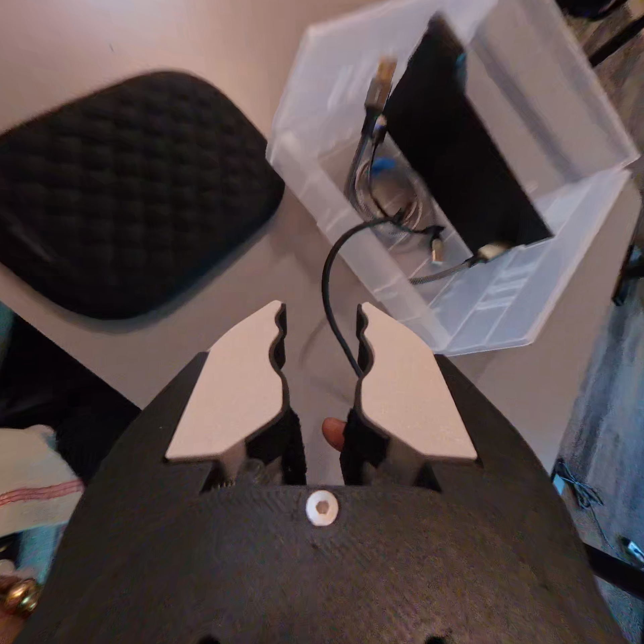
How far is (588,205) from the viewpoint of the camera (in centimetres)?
24.9

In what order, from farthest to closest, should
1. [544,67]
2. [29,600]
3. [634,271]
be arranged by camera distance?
[634,271], [544,67], [29,600]

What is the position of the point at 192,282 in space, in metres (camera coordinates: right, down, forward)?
(-0.091, -0.027, 0.190)

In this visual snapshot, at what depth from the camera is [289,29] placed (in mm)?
255

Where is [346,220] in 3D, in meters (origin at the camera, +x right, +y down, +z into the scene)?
(0.017, -0.072, 0.192)

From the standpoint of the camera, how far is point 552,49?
256 millimetres

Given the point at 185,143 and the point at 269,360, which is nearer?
the point at 269,360

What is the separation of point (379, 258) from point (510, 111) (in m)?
0.278

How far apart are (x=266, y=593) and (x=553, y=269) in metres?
0.256

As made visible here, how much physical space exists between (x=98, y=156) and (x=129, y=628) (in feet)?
0.725

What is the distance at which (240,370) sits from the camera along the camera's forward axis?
86 millimetres

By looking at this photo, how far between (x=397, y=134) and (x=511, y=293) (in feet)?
0.623

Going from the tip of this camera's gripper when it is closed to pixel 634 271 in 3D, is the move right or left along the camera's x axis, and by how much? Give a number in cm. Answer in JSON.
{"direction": "right", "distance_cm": 205.9}

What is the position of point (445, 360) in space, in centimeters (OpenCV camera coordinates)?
(4.2, 1.3, 9.1)

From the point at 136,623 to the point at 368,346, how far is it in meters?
0.081

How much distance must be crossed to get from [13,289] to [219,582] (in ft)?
0.679

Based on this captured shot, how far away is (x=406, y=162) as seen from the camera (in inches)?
11.26

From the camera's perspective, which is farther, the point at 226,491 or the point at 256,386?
the point at 256,386

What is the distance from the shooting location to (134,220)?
0.168 m

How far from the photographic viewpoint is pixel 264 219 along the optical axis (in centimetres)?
20.9

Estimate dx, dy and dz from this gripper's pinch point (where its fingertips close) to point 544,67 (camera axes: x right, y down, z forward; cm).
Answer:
(22.0, -24.3, 12.2)

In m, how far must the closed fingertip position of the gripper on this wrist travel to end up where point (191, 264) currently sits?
0.098

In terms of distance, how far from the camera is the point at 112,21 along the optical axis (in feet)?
0.645

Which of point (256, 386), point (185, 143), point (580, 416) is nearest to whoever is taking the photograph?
point (256, 386)

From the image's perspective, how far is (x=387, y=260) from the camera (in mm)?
197

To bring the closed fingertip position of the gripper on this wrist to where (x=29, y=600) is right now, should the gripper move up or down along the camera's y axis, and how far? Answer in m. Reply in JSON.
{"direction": "down", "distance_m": 0.146}

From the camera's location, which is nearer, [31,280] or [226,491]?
[226,491]
